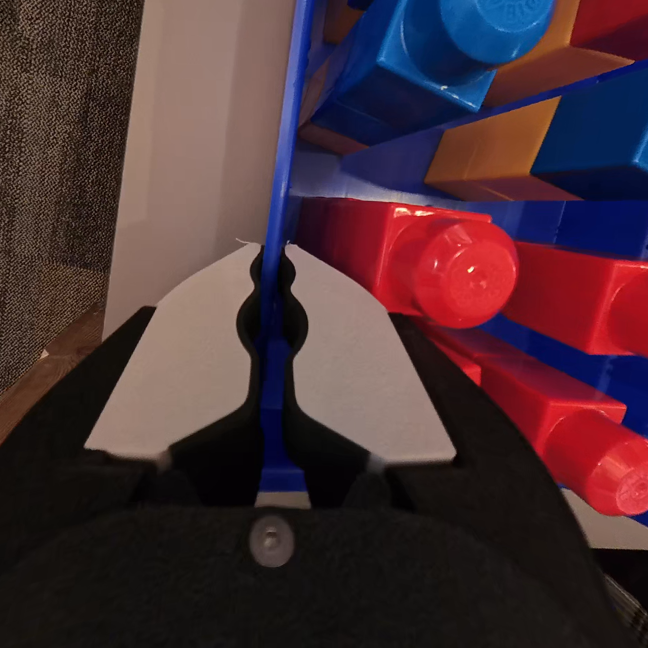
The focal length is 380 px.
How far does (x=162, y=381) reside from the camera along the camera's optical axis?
74 mm

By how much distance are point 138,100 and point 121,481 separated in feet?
0.604

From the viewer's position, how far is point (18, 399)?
0.477 metres

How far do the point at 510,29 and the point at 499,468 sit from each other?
82mm

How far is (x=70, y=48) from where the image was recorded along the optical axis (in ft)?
2.235

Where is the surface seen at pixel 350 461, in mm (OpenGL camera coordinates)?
(4, -23, -71)

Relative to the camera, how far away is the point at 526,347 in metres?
0.272

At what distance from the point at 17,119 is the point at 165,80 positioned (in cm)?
85.4

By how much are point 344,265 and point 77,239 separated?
0.912 metres

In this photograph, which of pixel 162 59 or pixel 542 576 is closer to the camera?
pixel 542 576

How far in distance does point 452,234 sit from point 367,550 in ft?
0.251

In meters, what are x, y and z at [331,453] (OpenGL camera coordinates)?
(0.001, -0.022, -0.073)

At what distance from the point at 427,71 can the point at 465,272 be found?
0.165 ft

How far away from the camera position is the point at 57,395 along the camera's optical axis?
0.224 ft

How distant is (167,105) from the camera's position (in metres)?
0.172

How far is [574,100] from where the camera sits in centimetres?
13.7

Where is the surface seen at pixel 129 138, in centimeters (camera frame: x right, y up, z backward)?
(-9.9, 9.5, -17.2)

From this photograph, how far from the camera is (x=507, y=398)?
0.525 feet

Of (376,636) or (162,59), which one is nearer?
(376,636)

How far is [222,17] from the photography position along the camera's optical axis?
6.50 inches
